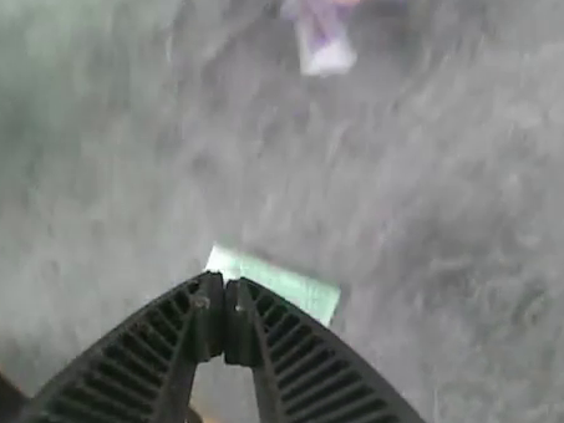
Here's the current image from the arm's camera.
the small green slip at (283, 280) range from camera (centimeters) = 25.3
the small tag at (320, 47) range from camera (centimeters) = 24.1
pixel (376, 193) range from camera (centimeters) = 25.1
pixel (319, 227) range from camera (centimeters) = 25.1
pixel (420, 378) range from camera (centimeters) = 26.5
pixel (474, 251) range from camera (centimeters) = 25.9
